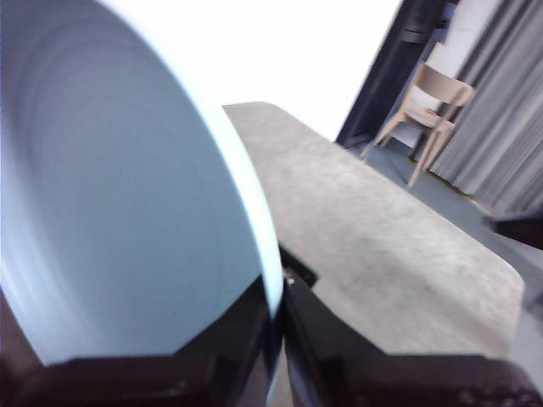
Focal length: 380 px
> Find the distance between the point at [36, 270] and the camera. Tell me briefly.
Approximately 20.5 centimetres.
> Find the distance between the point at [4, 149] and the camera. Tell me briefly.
Approximately 19.0 centimetres.
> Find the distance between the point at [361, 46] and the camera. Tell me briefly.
Approximately 139.9 centimetres.
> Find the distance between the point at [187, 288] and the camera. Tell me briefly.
Approximately 16.0 centimetres.
